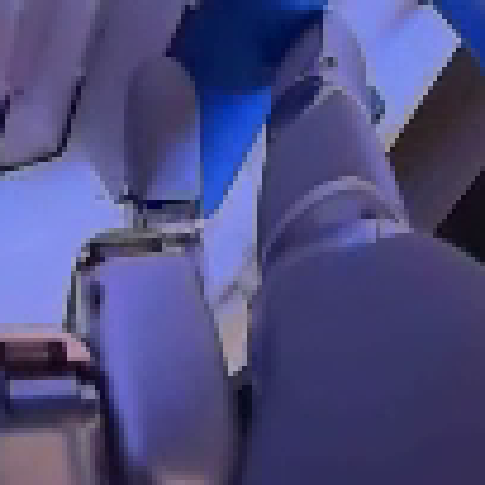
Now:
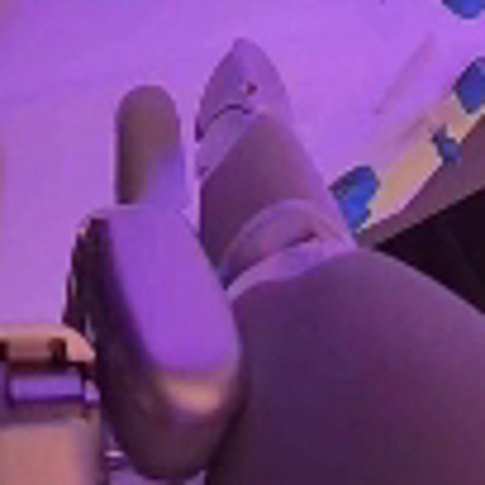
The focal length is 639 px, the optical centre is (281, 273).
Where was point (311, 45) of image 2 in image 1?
[2, 281]
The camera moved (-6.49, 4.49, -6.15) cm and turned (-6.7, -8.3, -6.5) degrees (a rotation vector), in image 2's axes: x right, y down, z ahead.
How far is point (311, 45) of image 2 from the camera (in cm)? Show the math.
Match in image 1: (2, 281)
Lens distortion: too large to triangulate
Depth by eye ≈ 24.4 cm
